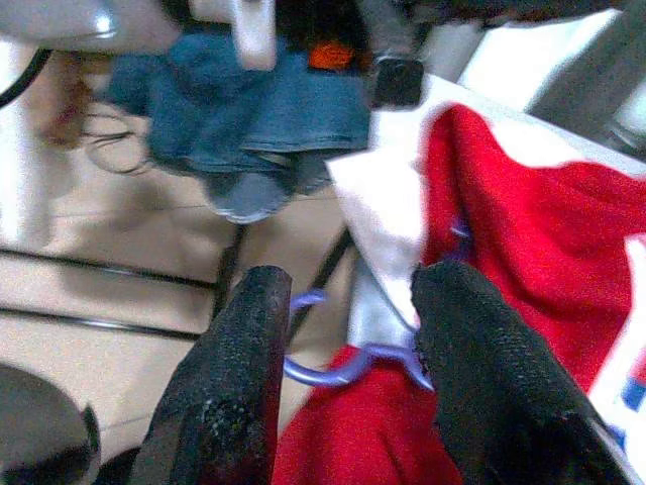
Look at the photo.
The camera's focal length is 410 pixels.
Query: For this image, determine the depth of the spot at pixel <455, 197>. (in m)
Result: 0.262 m
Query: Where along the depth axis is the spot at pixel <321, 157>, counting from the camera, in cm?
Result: 40.6 cm
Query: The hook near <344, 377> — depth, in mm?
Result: 179 mm
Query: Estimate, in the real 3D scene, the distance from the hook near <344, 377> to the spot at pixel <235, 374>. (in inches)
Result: 4.9 in
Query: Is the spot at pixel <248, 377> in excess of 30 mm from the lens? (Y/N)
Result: Y
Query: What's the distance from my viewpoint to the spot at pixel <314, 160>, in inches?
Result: 16.3 in
